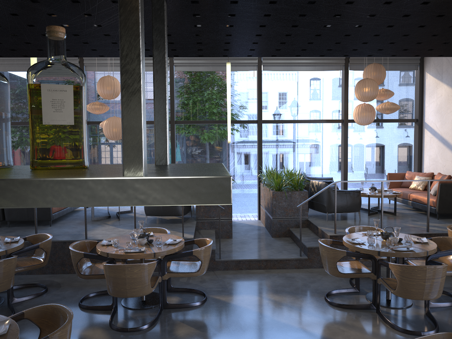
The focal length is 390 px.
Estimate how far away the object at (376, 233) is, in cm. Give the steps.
Endpoints: (361, 233), (381, 232)
True size ~ 26.4 cm
Size in pixels = sqrt((381 - 361)**2 + (233 - 232)**2) = 20 px
Depth = focal length * true size / size in pixels = 390 * 26.4 / 20 = 514.8 cm
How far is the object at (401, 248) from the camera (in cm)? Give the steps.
Endpoints: (390, 248), (416, 248)
True size ~ 30.2 cm
Size in pixels = 416 - 390 = 26 px
Depth = focal length * true size / size in pixels = 390 * 30.2 / 26 = 453.0 cm
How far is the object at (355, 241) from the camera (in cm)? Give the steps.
Endpoints: (345, 240), (364, 241)
True size ~ 23.5 cm
Size in pixels = sqrt((364 - 345)**2 + (241 - 240)**2) = 19 px
Depth = focal length * true size / size in pixels = 390 * 23.5 / 19 = 482.4 cm
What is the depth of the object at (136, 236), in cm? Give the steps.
Endpoints: (136, 228), (136, 247)
True size ~ 22.2 cm
Size in pixels = 247 - 228 = 19 px
Depth = focal length * true size / size in pixels = 390 * 22.2 / 19 = 455.7 cm
